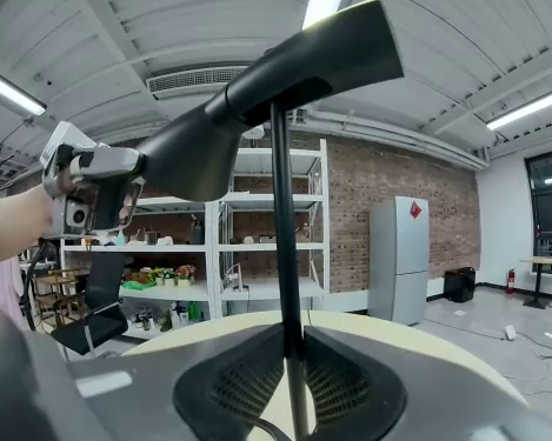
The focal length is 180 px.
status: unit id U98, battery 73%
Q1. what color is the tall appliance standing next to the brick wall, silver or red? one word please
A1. silver

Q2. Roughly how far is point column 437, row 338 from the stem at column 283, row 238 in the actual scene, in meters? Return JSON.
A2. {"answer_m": 0.67}

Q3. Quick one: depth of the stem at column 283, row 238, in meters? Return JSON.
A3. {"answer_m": 0.11}

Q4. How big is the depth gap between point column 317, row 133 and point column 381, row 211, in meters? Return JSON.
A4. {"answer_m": 0.48}

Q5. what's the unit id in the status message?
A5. the unit id is U98.

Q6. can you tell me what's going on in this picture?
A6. a gripper's black fingers are close to the camera over a pale round table, with a black pole between them holding up a black tube-shaped head, and behind it is a room with white shelves, a brick wall and a silver fridge.

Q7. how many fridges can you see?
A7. there's one fridge.

